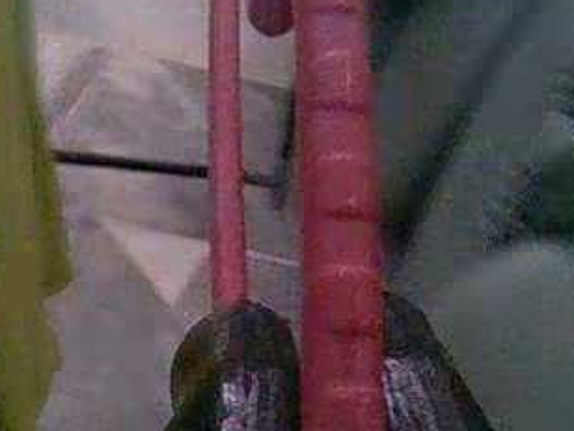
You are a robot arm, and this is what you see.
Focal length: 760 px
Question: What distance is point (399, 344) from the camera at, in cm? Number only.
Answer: 7.1

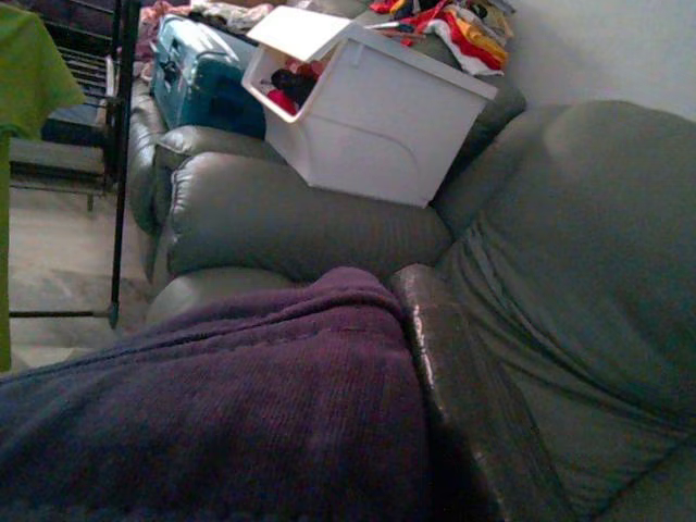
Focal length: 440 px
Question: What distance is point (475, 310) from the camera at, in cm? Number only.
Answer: 76.3

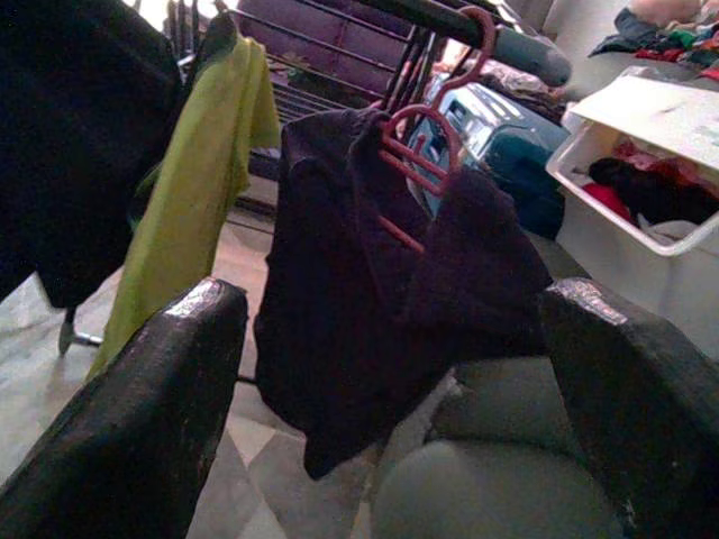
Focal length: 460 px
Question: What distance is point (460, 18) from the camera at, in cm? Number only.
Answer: 32.3

